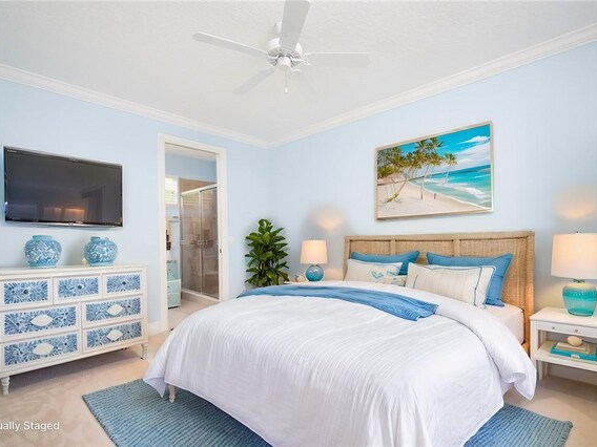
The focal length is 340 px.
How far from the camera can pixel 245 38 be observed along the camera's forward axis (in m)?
2.51

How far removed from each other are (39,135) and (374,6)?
10.1 ft

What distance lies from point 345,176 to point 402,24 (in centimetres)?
201

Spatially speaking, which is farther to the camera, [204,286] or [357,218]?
[204,286]

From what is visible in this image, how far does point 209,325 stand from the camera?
206 centimetres

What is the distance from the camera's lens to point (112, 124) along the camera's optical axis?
3.60 m

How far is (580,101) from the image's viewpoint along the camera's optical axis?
8.35 ft

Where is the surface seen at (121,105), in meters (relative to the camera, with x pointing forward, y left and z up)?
(3.64, 1.91, 1.27)

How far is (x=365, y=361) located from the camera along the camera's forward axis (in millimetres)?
1388

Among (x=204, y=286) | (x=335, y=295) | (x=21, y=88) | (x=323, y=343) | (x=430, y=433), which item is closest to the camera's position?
(x=430, y=433)

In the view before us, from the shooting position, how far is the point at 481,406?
1.58 meters

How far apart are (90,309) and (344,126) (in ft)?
10.9

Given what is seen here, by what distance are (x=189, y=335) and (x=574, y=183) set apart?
2.98 meters

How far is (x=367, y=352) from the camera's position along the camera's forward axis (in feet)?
4.81

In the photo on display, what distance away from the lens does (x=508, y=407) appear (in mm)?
2126

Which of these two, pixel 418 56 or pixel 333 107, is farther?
pixel 333 107

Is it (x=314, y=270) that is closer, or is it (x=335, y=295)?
(x=335, y=295)

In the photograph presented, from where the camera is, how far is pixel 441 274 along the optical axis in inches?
107

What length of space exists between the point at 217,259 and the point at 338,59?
378 centimetres

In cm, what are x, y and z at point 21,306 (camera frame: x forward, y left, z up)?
(253, 207, -63)

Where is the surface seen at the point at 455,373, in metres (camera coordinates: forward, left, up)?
(1.45, -0.68, -0.65)

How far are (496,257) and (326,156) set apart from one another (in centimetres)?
239

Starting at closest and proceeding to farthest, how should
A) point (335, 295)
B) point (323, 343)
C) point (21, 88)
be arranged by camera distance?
point (323, 343)
point (335, 295)
point (21, 88)
